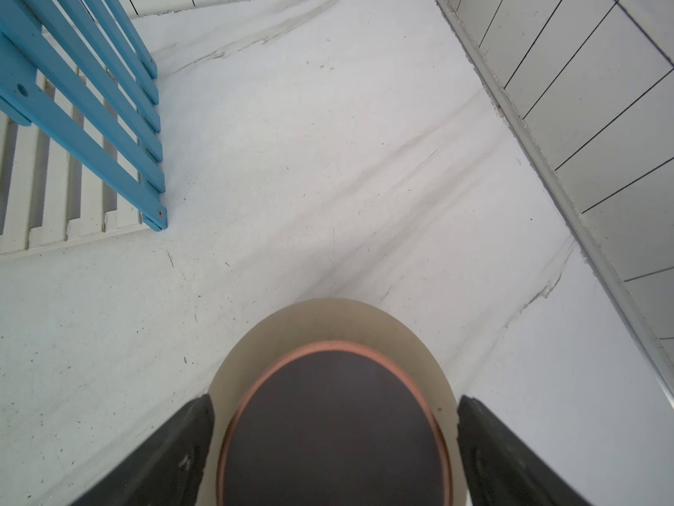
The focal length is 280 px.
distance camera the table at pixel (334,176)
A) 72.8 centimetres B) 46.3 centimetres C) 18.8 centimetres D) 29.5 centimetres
D

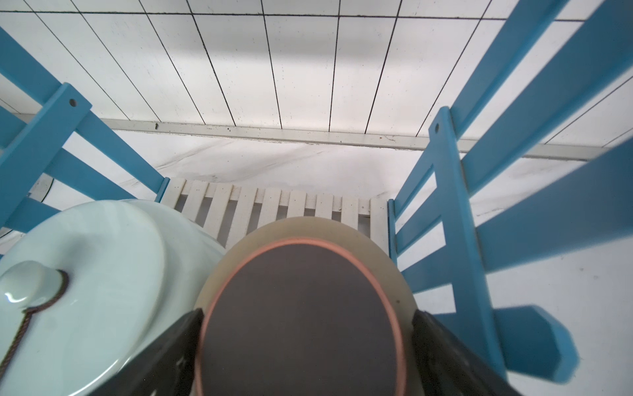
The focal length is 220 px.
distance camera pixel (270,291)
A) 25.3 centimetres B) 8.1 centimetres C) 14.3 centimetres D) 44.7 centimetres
B

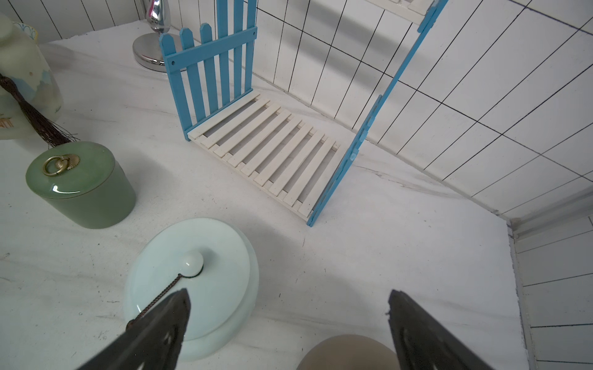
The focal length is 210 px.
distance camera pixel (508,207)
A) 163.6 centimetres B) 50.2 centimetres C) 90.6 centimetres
B

